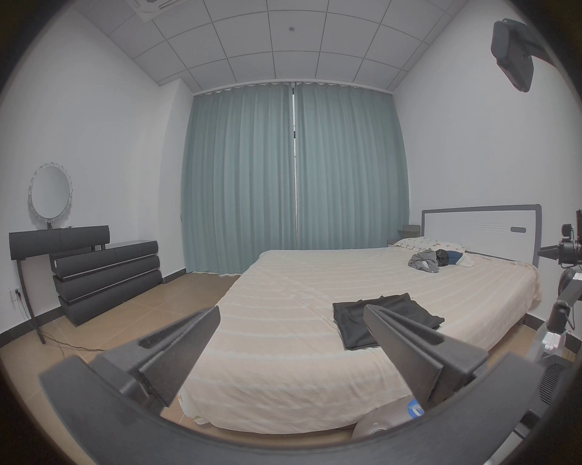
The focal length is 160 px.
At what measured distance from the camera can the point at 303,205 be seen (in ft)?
6.518

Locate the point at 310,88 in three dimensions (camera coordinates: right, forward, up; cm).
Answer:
(32.2, 185.6, 219.6)

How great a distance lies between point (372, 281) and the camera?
735 millimetres

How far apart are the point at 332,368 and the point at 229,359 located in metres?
0.236

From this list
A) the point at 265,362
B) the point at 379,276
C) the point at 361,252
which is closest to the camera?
the point at 265,362

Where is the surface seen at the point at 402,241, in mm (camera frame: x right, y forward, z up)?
(1330, 1608, -103)

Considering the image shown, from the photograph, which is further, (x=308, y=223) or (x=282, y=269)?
(x=308, y=223)

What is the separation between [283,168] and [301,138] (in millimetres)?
490

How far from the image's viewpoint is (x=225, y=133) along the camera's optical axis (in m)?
1.929

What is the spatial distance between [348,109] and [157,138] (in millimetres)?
2694

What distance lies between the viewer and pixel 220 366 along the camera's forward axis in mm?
268

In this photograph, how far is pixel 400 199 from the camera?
196.9 centimetres

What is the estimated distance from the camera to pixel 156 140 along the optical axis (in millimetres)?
1491

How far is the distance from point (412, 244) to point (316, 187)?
4.353 feet

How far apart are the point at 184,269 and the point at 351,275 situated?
7.395ft

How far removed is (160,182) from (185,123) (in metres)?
1.110

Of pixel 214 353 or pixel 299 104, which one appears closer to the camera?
pixel 214 353

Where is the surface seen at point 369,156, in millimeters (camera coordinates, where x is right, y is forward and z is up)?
(1107, 1917, 1054)

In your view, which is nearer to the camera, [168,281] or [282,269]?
[282,269]

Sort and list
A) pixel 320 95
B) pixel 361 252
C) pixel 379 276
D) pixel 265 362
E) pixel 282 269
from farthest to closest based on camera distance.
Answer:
pixel 320 95
pixel 361 252
pixel 282 269
pixel 379 276
pixel 265 362

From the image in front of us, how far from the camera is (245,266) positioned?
6.777 ft

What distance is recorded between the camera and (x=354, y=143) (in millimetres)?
1909

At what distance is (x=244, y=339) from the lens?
358 millimetres
